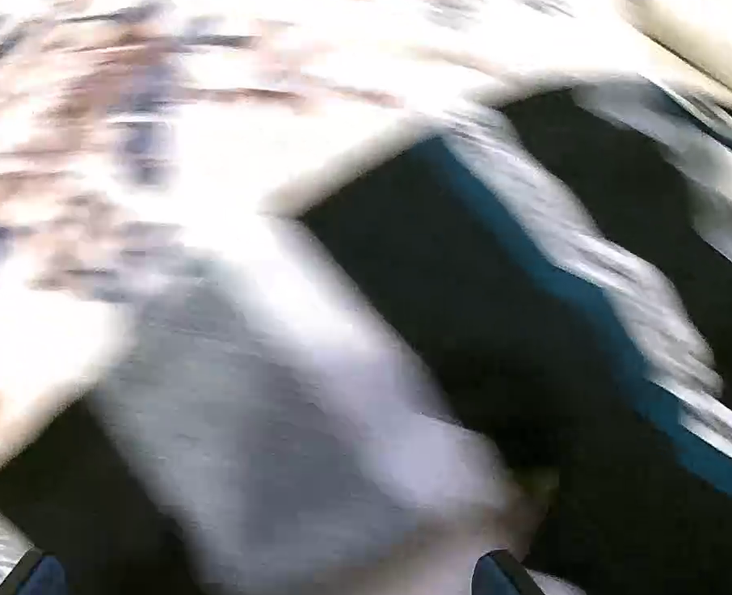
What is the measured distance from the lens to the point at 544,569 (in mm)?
154

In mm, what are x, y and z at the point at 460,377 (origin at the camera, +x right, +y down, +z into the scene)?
(36, 29, 184)

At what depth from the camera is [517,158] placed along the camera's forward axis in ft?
0.765

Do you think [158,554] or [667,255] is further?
[667,255]

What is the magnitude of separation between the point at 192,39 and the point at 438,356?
0.780 ft

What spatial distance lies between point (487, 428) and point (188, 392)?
114 millimetres

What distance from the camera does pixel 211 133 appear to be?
0.235 meters

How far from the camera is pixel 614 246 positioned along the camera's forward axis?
21.6cm

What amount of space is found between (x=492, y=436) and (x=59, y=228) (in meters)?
0.222

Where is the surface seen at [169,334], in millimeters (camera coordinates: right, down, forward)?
(-79, 13, 188)

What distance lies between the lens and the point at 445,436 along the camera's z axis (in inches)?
6.87

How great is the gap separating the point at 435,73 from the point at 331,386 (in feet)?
0.603

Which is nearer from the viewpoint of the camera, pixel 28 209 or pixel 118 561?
pixel 118 561

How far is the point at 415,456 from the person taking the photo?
0.560 feet

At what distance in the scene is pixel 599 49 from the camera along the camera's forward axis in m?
0.288

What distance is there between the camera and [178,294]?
0.644 feet

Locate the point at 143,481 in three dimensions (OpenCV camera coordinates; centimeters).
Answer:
(-8.2, 6.7, 16.1)

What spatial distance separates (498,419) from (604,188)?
0.450 feet

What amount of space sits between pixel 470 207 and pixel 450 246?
0.024 metres

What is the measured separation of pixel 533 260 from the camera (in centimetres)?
20.9

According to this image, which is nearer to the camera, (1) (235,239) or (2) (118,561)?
(2) (118,561)
